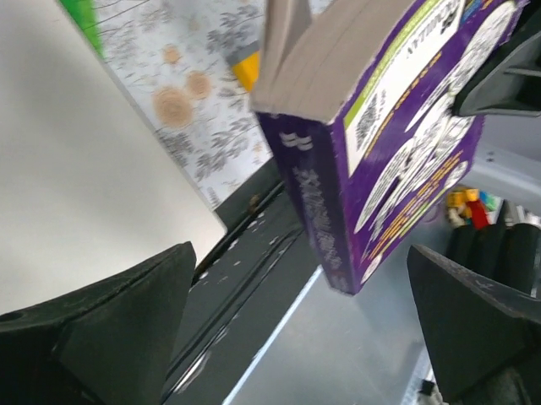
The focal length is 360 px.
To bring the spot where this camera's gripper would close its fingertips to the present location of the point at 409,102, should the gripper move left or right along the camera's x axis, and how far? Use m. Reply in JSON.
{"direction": "right", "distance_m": 0.037}

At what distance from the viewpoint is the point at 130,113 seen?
0.344 meters

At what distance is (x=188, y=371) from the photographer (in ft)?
1.188

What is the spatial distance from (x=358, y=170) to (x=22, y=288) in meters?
0.265

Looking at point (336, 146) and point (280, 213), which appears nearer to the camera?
point (336, 146)

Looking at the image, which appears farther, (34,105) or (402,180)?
(34,105)

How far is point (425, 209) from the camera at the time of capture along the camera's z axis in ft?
0.829

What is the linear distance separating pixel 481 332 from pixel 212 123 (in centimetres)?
36.2

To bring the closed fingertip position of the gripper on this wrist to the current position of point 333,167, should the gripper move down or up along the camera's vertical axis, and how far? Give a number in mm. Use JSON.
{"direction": "up", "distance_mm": 31}

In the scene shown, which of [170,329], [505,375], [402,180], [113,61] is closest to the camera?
[505,375]

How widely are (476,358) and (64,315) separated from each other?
0.095m

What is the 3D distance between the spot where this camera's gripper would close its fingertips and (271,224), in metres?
0.301

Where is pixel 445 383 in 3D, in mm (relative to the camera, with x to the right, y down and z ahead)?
(53, 55, 104)

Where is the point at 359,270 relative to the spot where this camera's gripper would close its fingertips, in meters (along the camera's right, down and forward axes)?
(0.039, 0.019, 0.056)

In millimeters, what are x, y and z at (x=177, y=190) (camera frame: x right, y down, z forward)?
(-91, -12, 368)

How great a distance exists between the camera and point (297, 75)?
91 millimetres

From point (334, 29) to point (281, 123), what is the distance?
2.7cm

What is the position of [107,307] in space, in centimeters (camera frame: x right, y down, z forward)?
(-3.7, 2.4, 8.7)

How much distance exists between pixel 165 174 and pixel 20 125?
0.385ft

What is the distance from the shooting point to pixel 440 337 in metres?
0.108

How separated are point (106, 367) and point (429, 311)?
0.097 meters

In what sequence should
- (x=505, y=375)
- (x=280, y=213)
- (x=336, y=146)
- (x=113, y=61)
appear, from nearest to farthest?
(x=505, y=375) < (x=336, y=146) < (x=113, y=61) < (x=280, y=213)

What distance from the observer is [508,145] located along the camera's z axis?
680mm

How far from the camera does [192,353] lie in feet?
1.209

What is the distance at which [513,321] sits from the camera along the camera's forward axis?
70mm

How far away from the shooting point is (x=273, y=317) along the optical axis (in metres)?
0.439

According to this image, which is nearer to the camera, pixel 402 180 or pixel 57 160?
pixel 402 180
